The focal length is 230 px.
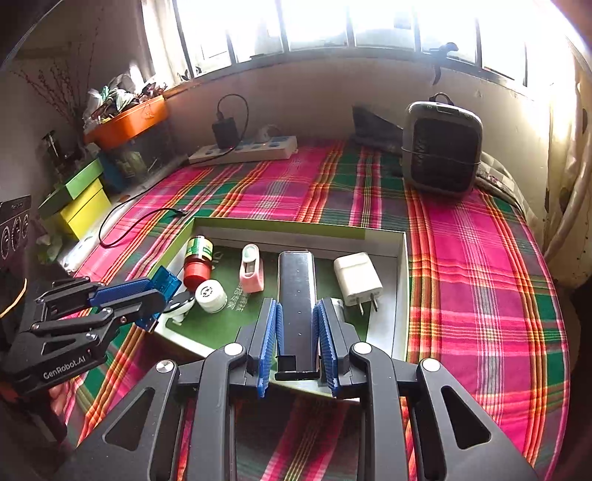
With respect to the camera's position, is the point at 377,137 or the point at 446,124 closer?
the point at 446,124

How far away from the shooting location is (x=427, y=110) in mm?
214

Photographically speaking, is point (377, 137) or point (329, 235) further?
point (377, 137)

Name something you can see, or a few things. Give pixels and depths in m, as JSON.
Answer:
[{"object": "power strip", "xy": [244, 150], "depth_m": 0.438}, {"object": "grey heater", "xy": [440, 148], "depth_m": 0.233}, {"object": "charger", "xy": [357, 276], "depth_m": 0.184}, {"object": "blue block", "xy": [165, 283], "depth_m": 0.156}, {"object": "white round cap", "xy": [211, 296], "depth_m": 0.193}, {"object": "long black bar", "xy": [298, 303], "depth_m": 0.122}]

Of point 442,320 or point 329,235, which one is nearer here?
point 442,320

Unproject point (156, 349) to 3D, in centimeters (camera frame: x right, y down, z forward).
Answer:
(-13.8, 10.1, 18.1)

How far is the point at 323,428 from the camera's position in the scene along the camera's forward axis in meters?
0.123

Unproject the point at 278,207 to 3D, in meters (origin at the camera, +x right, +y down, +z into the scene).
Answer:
(-0.022, -0.056, 0.308)

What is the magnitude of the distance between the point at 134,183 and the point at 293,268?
629mm

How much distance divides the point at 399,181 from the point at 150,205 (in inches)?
18.52

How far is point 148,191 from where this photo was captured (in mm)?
459

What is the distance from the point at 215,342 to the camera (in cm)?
18.0

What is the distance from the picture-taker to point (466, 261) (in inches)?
7.79

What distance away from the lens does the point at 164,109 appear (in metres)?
0.487

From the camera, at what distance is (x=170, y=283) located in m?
0.156

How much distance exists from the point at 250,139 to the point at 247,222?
1.083 feet

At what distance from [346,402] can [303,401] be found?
31 millimetres

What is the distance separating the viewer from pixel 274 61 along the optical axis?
0.373 meters
